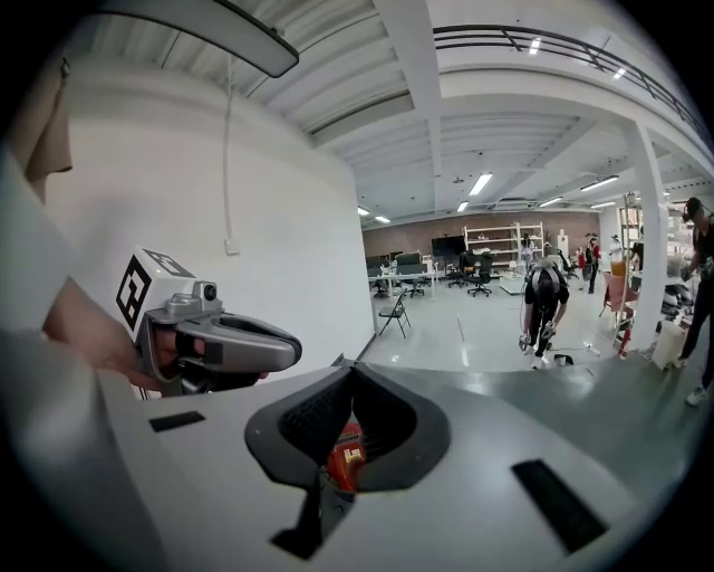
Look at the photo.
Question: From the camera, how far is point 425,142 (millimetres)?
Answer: Around 1861 mm.

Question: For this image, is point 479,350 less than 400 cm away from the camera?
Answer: yep

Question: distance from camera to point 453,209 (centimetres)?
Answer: Around 460.6 cm.

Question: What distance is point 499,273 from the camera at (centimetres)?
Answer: Looks like 479.7 cm.

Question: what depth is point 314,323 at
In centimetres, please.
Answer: Its depth is about 150.8 cm.

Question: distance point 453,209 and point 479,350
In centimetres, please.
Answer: My estimate is 435.5 cm.

